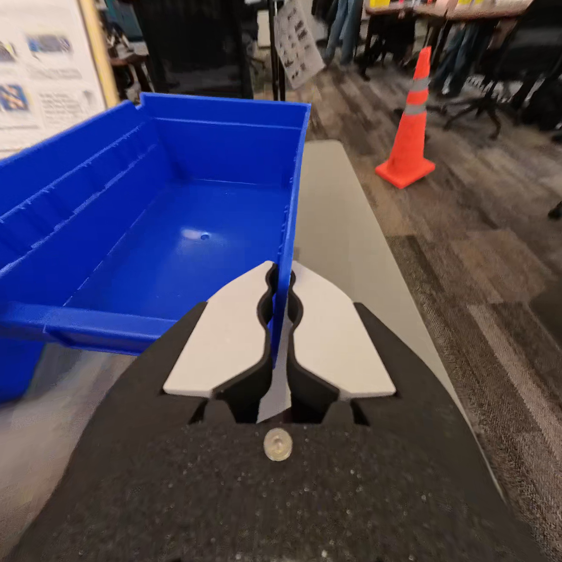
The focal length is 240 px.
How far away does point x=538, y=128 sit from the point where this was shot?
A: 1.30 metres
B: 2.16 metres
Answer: B: 2.16 metres
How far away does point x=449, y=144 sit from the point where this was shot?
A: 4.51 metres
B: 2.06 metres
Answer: B: 2.06 metres
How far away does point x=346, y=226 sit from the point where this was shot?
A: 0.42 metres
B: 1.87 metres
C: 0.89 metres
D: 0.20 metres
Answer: A: 0.42 metres
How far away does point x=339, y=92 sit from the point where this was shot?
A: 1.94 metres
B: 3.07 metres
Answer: B: 3.07 metres
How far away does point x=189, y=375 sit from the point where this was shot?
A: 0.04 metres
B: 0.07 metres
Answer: B: 0.07 metres
